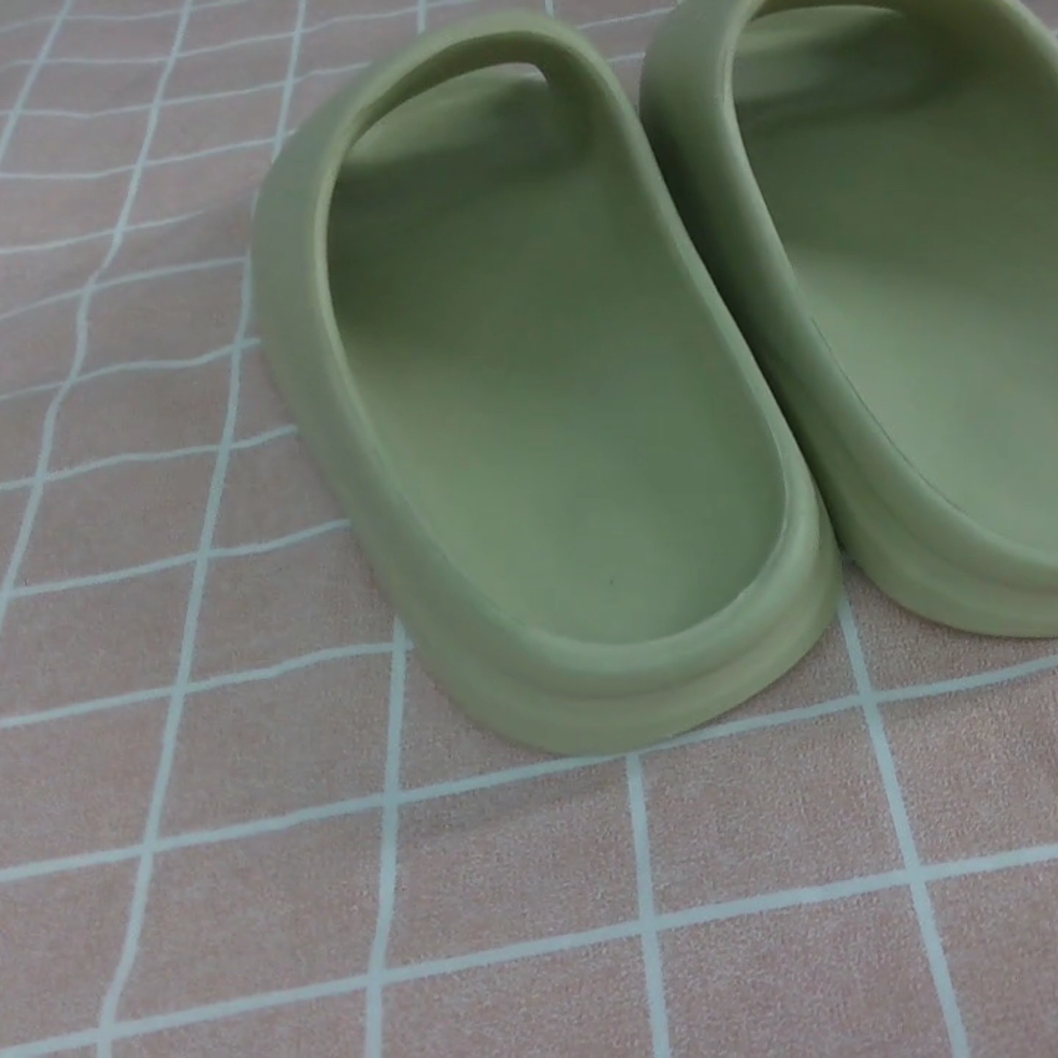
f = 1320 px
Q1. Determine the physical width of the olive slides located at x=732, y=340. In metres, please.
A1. 0.096 m

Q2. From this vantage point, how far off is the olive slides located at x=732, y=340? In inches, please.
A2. 11.6 in

